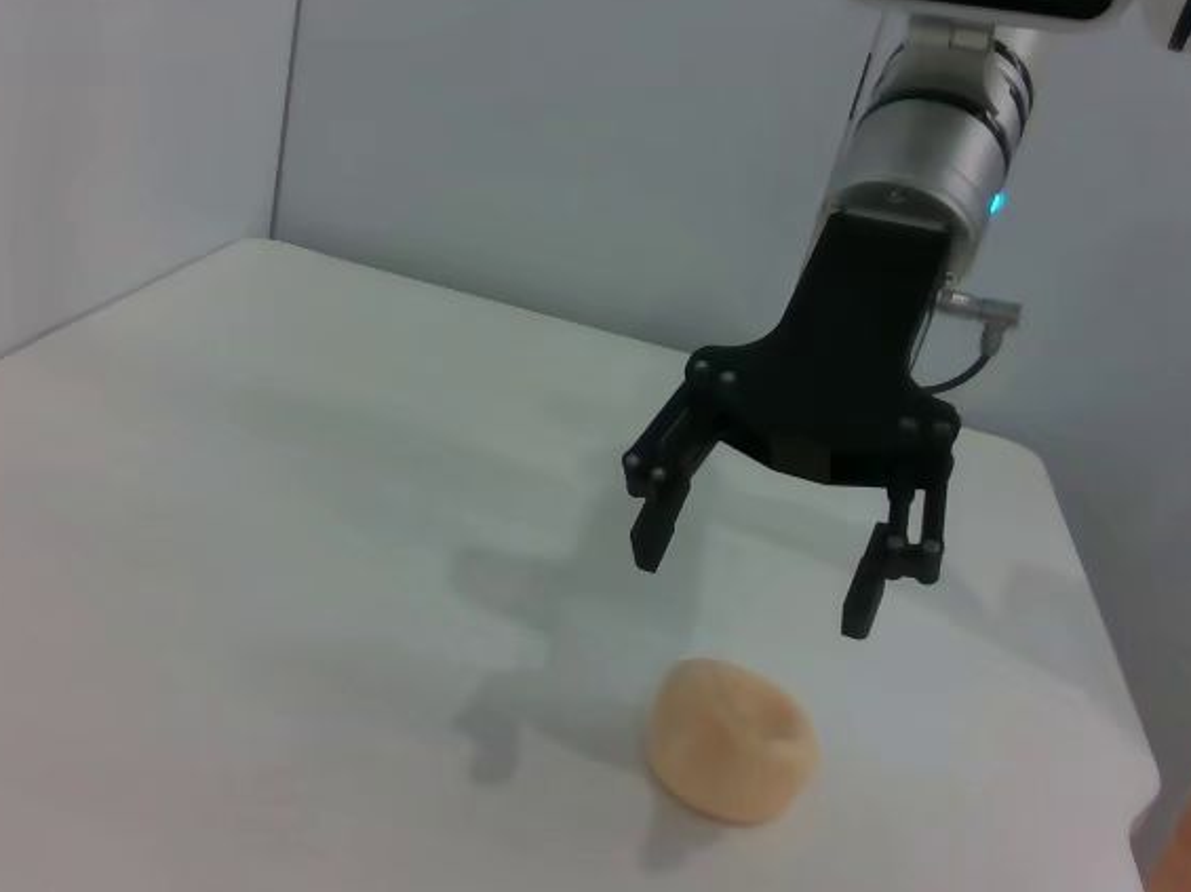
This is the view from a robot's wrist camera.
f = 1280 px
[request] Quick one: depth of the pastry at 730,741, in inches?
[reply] 17.8 inches
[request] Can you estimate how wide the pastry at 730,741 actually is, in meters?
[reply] 0.062 meters
